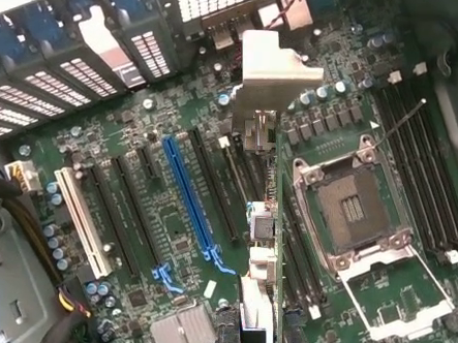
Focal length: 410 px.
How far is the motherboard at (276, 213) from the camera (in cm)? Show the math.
True size ≈ 30.8 cm
Edges: (82, 288), (450, 147)
Size in pixels = sqrt((450 - 82)^2 + (288 - 147)^2) = 394 px
Depth = focal length * true size / size in pixels = 410 * 30.8 / 394 = 32.1 cm
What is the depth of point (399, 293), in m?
0.327
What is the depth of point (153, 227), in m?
0.316
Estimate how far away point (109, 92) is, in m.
0.293
